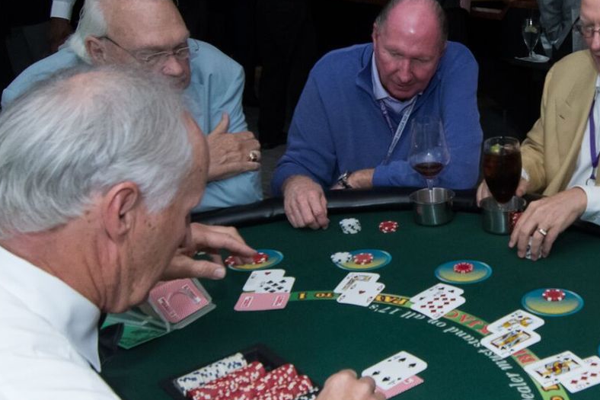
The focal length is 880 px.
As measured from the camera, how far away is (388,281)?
1895mm

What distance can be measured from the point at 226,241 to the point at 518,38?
389 cm

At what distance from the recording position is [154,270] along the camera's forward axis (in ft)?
4.15

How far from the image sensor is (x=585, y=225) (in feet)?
6.82

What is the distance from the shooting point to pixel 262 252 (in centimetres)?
214

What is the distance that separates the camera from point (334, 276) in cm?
196

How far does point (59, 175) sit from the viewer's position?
1.13m

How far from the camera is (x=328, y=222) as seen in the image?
2294 millimetres

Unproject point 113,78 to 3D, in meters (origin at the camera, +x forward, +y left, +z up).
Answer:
(1.24, 0.24, 0.16)

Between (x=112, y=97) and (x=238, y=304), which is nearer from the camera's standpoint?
(x=112, y=97)

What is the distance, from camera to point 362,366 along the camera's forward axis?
1.57 metres

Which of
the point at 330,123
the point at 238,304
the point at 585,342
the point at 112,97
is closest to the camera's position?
the point at 112,97

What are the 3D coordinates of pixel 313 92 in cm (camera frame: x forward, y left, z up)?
(302, -5, 36)

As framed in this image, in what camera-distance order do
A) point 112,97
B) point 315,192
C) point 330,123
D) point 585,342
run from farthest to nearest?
point 330,123 → point 315,192 → point 585,342 → point 112,97

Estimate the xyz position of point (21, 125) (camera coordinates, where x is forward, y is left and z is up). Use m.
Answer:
(1.17, 0.33, 0.09)

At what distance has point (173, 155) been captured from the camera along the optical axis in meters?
1.20

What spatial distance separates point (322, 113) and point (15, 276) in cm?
196

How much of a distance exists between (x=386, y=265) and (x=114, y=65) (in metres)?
0.88

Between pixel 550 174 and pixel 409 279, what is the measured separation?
123 cm

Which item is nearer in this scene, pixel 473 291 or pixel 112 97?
pixel 112 97

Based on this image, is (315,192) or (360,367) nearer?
(360,367)

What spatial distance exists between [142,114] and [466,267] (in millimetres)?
946

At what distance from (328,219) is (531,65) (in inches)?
123
